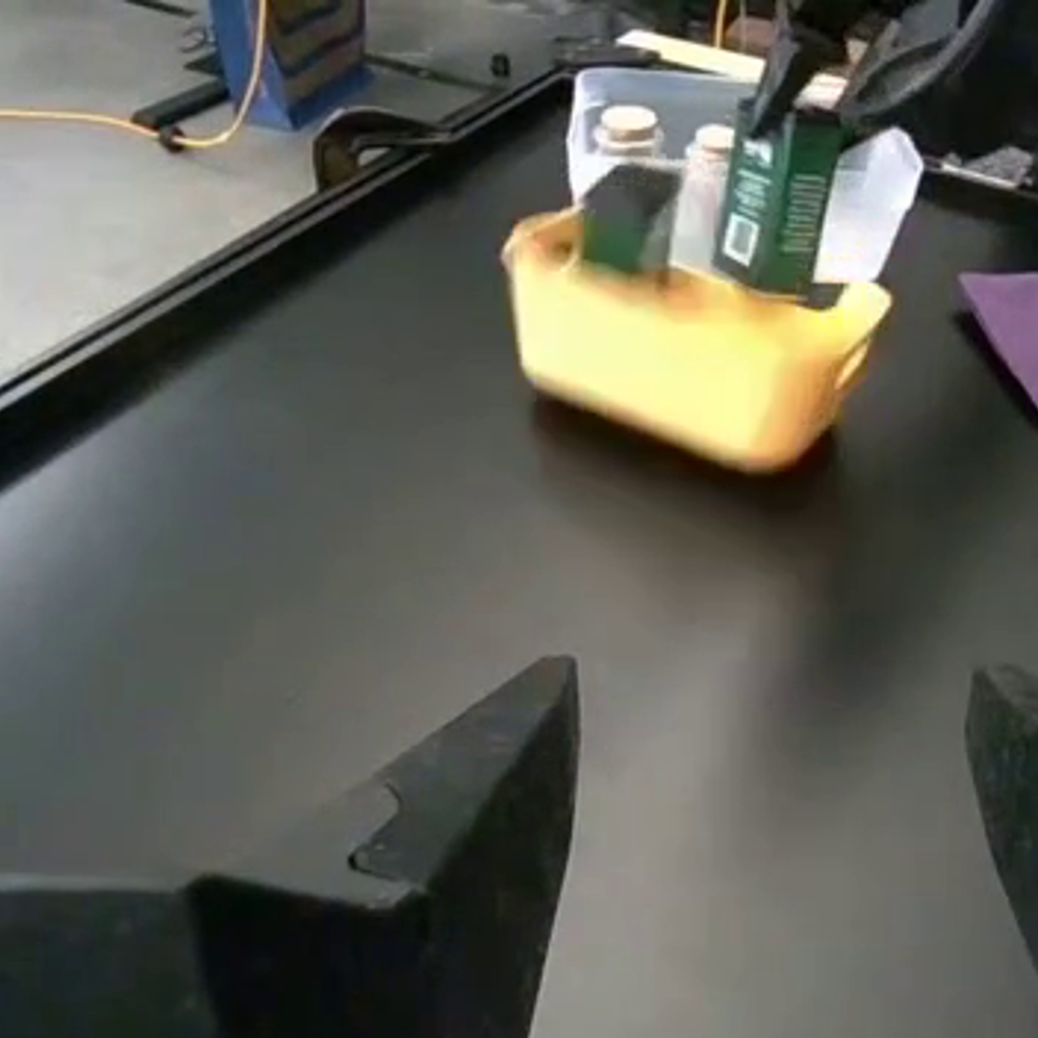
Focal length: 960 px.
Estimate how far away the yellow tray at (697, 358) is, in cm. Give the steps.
True size ≈ 14.6 cm
Edges: (515, 305), (850, 387)
Size in the image = √((850 − 515)² + (387 − 305)²) = 345 px
Depth = focal length × true size / size in the image = 960 × 14.6 / 345 = 40.6 cm
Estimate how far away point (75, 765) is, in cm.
29.5
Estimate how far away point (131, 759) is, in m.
0.298
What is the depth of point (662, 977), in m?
0.263
